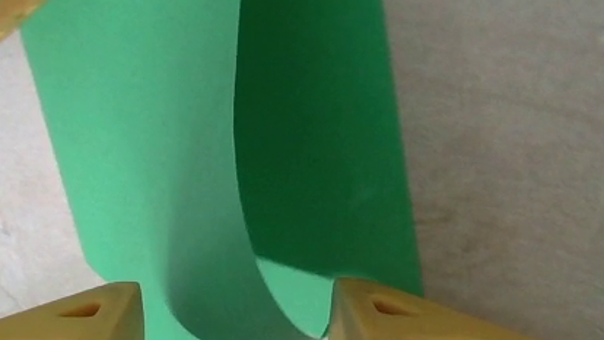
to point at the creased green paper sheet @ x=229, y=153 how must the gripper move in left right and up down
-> left 2 millimeters, up 15 millimeters
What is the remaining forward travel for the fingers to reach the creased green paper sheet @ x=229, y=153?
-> 22 millimeters
